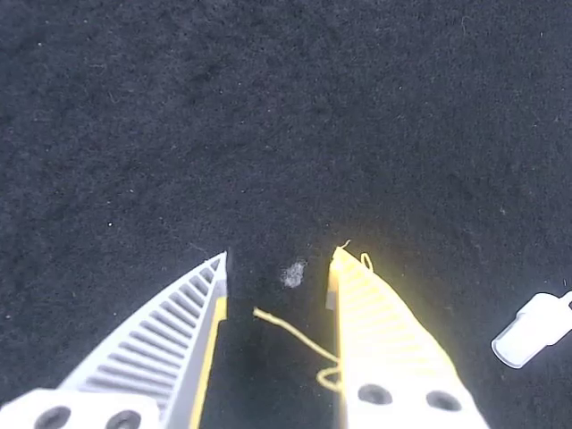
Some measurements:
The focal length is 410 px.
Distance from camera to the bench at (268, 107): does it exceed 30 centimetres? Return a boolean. False
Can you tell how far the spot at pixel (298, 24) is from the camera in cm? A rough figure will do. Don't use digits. Nineteen centimetres
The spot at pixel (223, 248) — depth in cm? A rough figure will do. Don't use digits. Sixteen centimetres
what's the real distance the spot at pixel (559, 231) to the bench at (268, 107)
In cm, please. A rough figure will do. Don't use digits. Eighteen centimetres
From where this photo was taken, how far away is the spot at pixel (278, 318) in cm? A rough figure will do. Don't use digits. Seventeen centimetres
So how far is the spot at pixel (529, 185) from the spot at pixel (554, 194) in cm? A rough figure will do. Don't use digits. Two centimetres
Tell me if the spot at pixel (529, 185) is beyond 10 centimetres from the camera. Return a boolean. True
